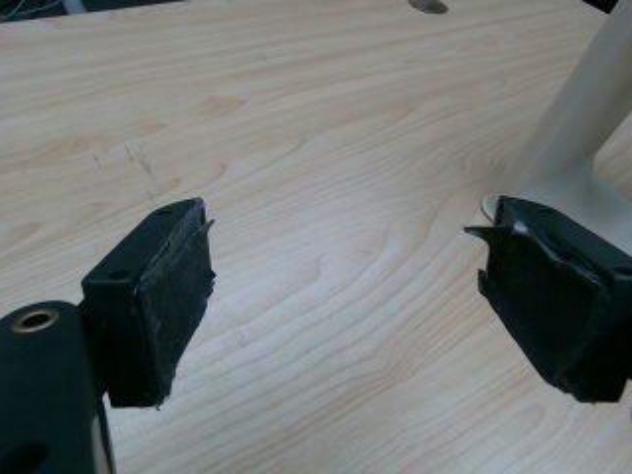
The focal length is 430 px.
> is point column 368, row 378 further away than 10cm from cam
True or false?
true
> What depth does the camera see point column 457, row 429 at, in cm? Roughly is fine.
roughly 20cm
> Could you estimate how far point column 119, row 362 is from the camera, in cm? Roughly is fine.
roughly 8cm
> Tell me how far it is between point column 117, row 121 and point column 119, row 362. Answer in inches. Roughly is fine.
roughly 11in
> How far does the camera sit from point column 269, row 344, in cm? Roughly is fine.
roughly 22cm
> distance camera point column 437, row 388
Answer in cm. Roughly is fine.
roughly 21cm
